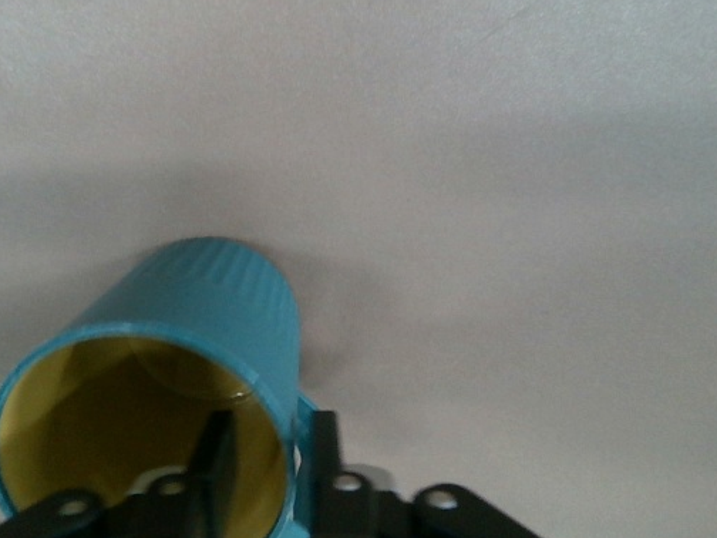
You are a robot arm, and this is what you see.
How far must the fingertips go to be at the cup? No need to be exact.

5 centimetres

